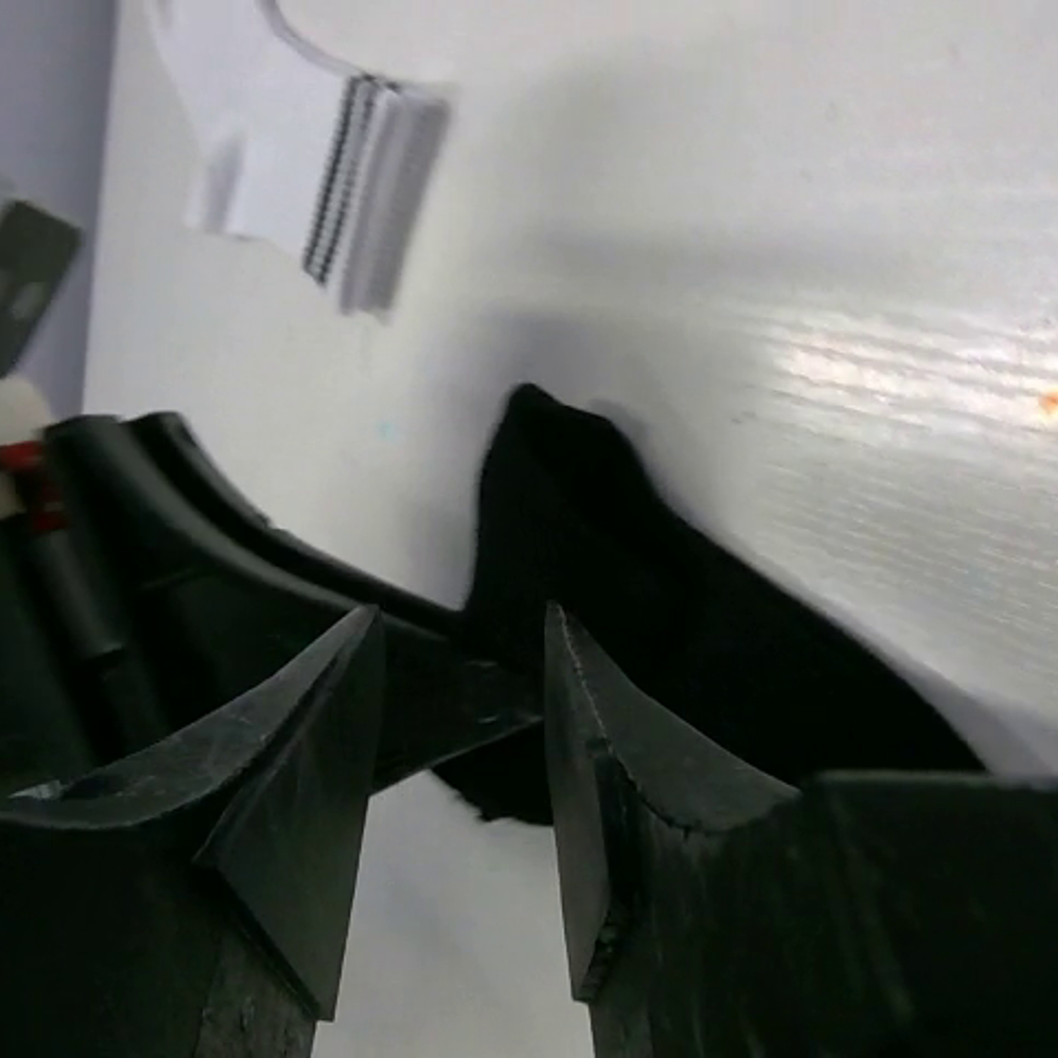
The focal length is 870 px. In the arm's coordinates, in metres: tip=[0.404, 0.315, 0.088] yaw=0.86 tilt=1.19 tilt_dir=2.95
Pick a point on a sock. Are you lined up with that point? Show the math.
Sock: pixel (578, 534)
Spot straight below the gripper: (712, 619)
Error right in the image: about -0.026 m
Error up in the image: about 0.019 m
Image right, in the arm's axes = (cos(yaw), sin(yaw)) = (cos(0.86), sin(0.86)) = (0.652, 0.758)
Image up, in the arm's axes = (-sin(yaw), cos(yaw)) = (-0.758, 0.652)
Move = error right * image right + error up * image up = -0.026 * (0.652, 0.758) + 0.019 * (-0.758, 0.652) = (-0.031, -0.007) m
New position = tip + move = (0.404, 0.315) + (-0.031, -0.007) = (0.373, 0.308) m
Distance to move = sqrt((-0.031)^2 + (-0.007)^2) = 0.032 m
Lined up (within 0.02 m)? 0.032 >= 0.02, so no
